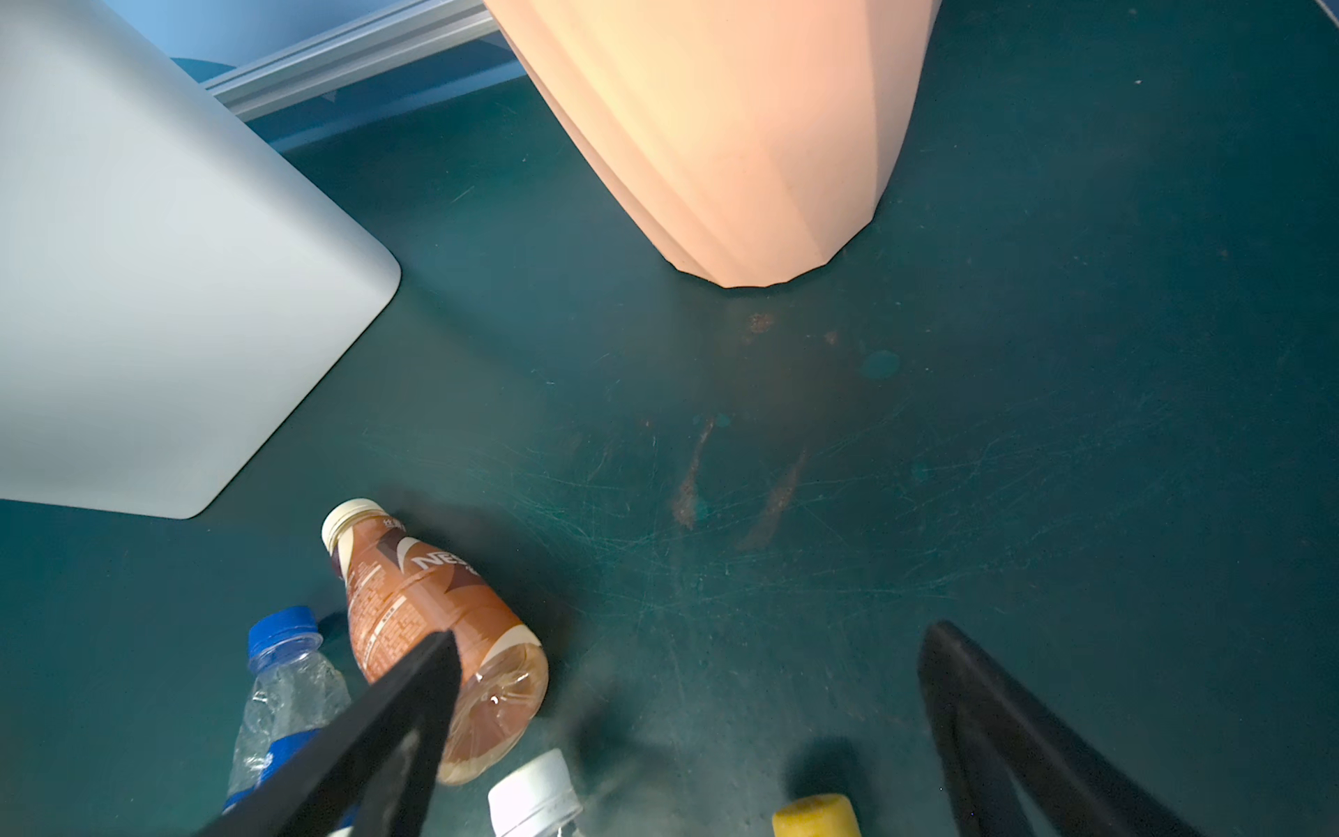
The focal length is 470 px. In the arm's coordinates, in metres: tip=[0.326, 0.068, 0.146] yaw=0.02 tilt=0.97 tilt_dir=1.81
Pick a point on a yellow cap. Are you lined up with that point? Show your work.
Yellow cap: at (816, 809)
Going straight down, the gripper lands at: (756, 649)
Gap right in the picture ~ 0.020 m
Gap up in the picture ~ -0.046 m
Picture right, in the arm's axes = (cos(yaw), sin(yaw)) = (cos(0.02), sin(0.02)) = (1.000, 0.020)
Picture up, in the arm's axes = (-sin(yaw), cos(yaw)) = (-0.020, 1.000)
Move = gap right * picture right + gap up * picture up = 0.020 * (1.000, 0.020) + (-0.046) * (-0.020, 1.000) = (0.021, -0.046) m
Goal = tip + move = (0.326, 0.068) + (0.021, -0.046) = (0.347, 0.022) m
Distance to move = sqrt(0.021**2 + (-0.046)**2) = 0.051 m
Lined up (within 0.02 m)? 0.051 >= 0.02, so no
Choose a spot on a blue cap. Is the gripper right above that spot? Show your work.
Blue cap: at (290, 623)
Going straight down, the gripper lands at: (756, 649)
Gap right in the picture ~ -0.256 m
Gap up in the picture ~ 0.013 m
Picture right, in the arm's axes = (cos(yaw), sin(yaw)) = (cos(0.02), sin(0.02)) = (1.000, 0.020)
Picture up, in the arm's axes = (-sin(yaw), cos(yaw)) = (-0.020, 1.000)
Move = gap right * picture right + gap up * picture up = -0.256 * (1.000, 0.020) + 0.013 * (-0.020, 1.000) = (-0.256, 0.008) m
Goal = tip + move = (0.326, 0.068) + (-0.256, 0.008) = (0.070, 0.076) m
Distance to move = sqrt((-0.256)**2 + 0.008**2) = 0.256 m
Lined up (within 0.02 m)? 0.256 >= 0.02, so no
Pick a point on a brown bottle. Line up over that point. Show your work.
Brown bottle: at (415, 591)
Going straight down, the gripper lands at: (756, 649)
Gap right in the picture ~ -0.142 m
Gap up in the picture ~ 0.023 m
Picture right, in the arm's axes = (cos(yaw), sin(yaw)) = (cos(0.02), sin(0.02)) = (1.000, 0.020)
Picture up, in the arm's axes = (-sin(yaw), cos(yaw)) = (-0.020, 1.000)
Move = gap right * picture right + gap up * picture up = -0.142 * (1.000, 0.020) + 0.023 * (-0.020, 1.000) = (-0.142, 0.020) m
Goal = tip + move = (0.326, 0.068) + (-0.142, 0.020) = (0.184, 0.088) m
Distance to move = sqrt((-0.142)**2 + 0.020**2) = 0.143 m
Already lined up (within 0.02 m)? 0.143 >= 0.02, so no
